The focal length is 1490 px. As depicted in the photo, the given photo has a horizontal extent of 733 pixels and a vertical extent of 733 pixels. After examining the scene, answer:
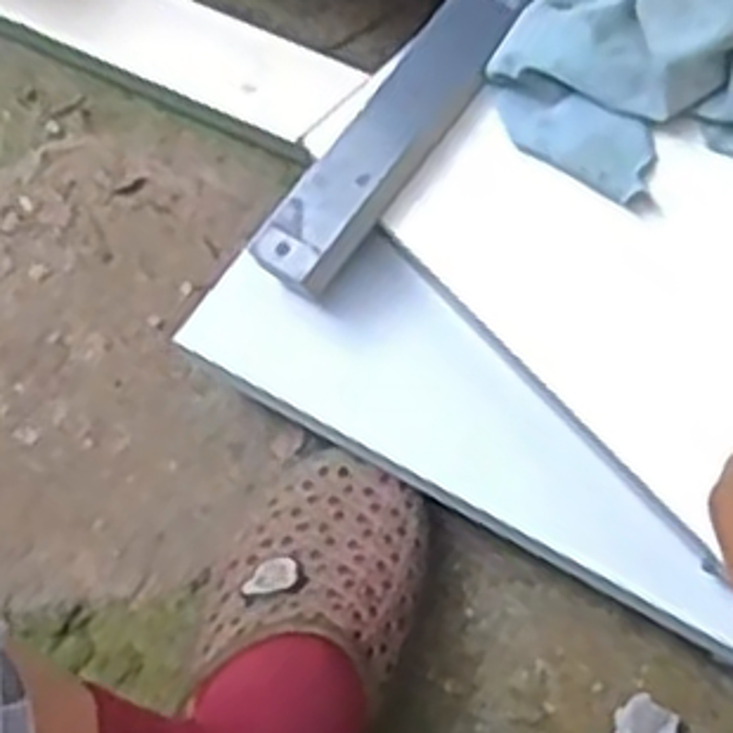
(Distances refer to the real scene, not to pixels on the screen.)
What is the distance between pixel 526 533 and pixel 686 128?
0.588 feet

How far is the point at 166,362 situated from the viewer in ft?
2.27

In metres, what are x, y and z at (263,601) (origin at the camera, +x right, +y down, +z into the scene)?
(-0.038, 0.090, 0.586)

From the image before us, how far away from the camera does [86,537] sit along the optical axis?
2.163ft

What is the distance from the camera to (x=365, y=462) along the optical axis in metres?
0.62

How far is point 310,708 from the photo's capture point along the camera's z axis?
0.53 meters

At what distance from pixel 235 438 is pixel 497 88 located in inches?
7.55

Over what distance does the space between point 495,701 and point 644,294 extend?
17.4cm

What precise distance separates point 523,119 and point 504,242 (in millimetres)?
54

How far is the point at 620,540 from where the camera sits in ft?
1.88

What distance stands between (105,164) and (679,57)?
300mm

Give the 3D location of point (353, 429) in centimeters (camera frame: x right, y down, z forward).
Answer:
(-0.5, 2.6, 61.9)

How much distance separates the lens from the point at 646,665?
60.5cm

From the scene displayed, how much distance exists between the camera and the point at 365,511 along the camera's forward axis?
1.999ft

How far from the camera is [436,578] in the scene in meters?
0.62

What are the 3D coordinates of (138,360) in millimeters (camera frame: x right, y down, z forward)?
(-103, -3, 694)

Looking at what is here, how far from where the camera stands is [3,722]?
42.6 cm

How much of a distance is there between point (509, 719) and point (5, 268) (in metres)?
0.32
